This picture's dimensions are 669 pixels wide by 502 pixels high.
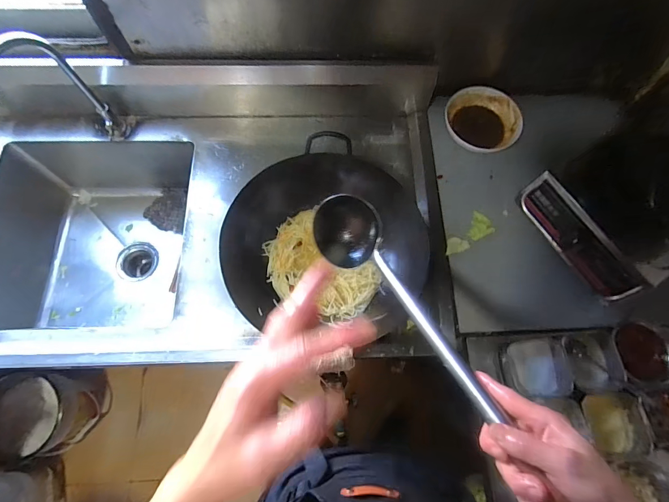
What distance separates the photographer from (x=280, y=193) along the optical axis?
722 millimetres

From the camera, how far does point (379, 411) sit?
4.642ft

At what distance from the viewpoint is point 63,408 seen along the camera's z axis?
1206 mm

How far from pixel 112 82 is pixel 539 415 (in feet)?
3.431

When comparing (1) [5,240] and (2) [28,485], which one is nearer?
(1) [5,240]

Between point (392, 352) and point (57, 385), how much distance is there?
1.136m

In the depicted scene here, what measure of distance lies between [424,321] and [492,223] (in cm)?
46.1

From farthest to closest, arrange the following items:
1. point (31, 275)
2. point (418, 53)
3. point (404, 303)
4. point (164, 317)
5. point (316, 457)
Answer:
point (164, 317) > point (31, 275) > point (418, 53) > point (316, 457) > point (404, 303)

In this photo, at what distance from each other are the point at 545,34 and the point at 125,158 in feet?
4.093

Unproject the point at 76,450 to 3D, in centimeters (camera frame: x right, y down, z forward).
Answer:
(-104.9, 81.2, 148.6)

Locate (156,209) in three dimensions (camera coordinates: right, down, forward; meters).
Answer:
(-0.529, -0.125, 1.086)

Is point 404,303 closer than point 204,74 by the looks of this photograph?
Yes

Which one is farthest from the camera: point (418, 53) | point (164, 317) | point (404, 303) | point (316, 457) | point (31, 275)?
point (164, 317)

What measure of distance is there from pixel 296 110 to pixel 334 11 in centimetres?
26.2

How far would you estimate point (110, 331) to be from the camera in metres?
1.139

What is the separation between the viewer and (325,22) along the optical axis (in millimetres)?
915

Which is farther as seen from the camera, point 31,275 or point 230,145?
point 31,275

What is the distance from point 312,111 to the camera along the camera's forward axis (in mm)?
926

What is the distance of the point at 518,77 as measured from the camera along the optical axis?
3.351 feet

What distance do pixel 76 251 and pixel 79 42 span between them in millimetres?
576

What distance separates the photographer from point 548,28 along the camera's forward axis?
37.05 inches

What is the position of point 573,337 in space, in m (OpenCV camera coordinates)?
(0.488, 0.176, 0.730)

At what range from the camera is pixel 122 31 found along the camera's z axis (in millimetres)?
743
